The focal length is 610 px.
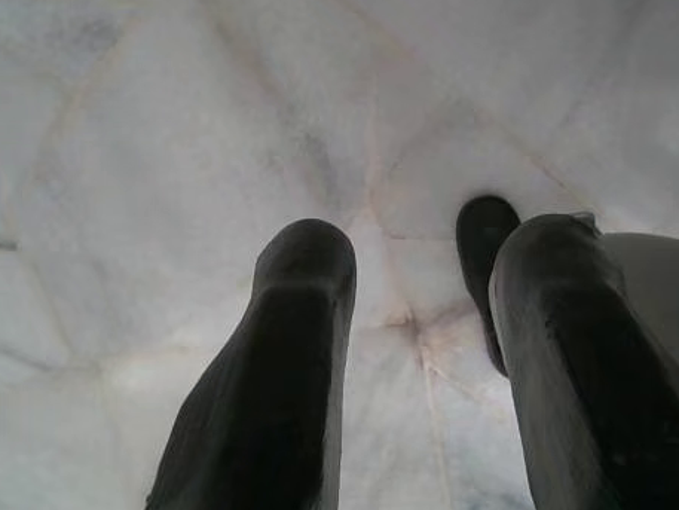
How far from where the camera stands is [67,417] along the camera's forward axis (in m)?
0.668

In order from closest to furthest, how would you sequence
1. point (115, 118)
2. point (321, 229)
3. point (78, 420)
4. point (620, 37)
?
point (321, 229), point (620, 37), point (115, 118), point (78, 420)

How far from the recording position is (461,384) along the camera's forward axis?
607mm

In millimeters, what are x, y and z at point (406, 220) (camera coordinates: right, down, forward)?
(65, -33, 581)

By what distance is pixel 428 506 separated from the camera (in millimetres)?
638

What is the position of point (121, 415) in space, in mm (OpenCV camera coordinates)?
(-230, 169, 662)

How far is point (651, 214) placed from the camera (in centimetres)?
55.1

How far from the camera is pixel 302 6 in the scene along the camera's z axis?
547 millimetres

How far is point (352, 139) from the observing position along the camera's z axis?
57.0 cm

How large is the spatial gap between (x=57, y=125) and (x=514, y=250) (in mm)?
604

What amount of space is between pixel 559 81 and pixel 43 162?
0.504m

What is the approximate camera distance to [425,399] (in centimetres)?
61.4

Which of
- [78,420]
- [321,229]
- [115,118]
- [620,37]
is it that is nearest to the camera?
[321,229]

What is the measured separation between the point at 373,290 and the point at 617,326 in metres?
0.533

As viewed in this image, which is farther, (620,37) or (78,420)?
(78,420)

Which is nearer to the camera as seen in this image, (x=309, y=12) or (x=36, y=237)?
(x=309, y=12)

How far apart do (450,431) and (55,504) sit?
440 millimetres

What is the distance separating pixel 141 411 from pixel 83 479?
0.107 meters

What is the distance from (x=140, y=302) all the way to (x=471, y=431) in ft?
1.189

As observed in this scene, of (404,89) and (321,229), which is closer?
(321,229)

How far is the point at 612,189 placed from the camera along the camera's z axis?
55.0cm

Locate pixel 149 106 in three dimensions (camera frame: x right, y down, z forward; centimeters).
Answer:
(-18.2, -14.3, 58.6)

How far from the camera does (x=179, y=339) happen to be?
0.636m
